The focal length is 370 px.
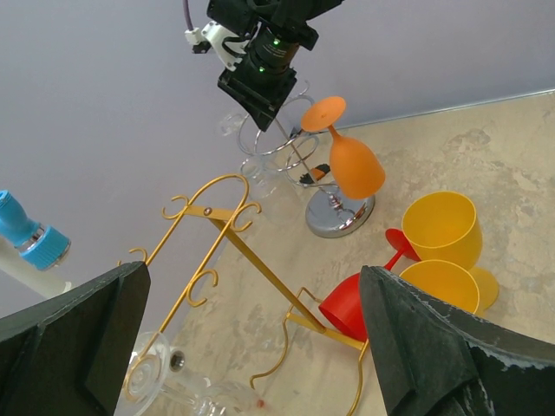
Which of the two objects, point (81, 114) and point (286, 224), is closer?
point (81, 114)

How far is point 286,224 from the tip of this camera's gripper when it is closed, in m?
0.686

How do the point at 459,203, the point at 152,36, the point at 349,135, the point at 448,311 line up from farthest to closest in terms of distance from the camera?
the point at 349,135 → the point at 152,36 → the point at 459,203 → the point at 448,311

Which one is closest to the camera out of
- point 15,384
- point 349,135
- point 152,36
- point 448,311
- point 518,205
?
point 15,384

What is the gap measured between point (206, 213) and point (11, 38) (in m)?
0.487

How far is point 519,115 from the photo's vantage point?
2.264 ft

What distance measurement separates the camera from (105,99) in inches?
27.18

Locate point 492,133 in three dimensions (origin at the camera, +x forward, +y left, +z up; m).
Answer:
(0.693, -0.400, 0.138)

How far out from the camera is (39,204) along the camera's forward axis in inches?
23.75

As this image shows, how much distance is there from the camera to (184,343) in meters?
0.752

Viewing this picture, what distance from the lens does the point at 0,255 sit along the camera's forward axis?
382mm

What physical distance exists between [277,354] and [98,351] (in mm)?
559

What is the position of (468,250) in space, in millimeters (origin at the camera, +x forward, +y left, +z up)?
(417, -214, -47)

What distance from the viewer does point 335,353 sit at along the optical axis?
0.571 metres

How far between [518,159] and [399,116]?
1.149 ft

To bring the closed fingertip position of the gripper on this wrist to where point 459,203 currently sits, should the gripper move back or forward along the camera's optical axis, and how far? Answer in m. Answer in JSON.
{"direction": "forward", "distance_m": 0.295}

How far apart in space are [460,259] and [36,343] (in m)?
0.432

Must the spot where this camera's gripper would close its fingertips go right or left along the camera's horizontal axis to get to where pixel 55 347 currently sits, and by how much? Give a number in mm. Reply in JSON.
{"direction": "left", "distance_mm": 41}

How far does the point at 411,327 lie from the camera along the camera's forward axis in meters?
0.096

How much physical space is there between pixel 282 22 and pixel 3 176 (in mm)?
481

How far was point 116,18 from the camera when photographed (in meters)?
0.709

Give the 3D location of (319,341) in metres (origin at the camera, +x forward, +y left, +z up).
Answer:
(0.596, -0.067, -0.215)

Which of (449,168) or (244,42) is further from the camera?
(449,168)

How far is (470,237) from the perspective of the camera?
1.340 ft

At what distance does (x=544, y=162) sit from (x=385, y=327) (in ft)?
2.082

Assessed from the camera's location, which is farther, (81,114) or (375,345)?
(81,114)

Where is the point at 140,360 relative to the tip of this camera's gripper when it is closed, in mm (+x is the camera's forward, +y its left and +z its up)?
(134, 95, -92)
